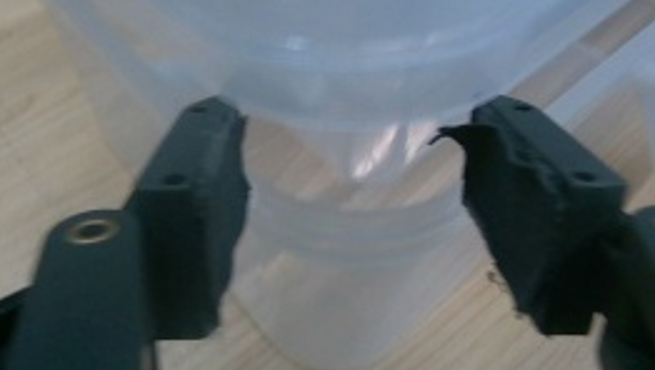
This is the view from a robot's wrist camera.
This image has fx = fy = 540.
distance camera point column 228, row 356
Around 20 cm.
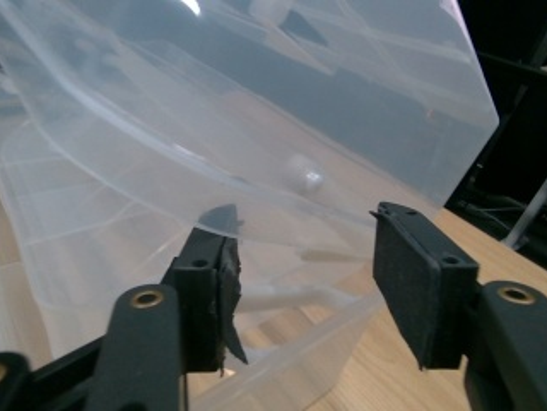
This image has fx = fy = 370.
distance camera the wooden table at column 394, row 367
Around 27 cm.
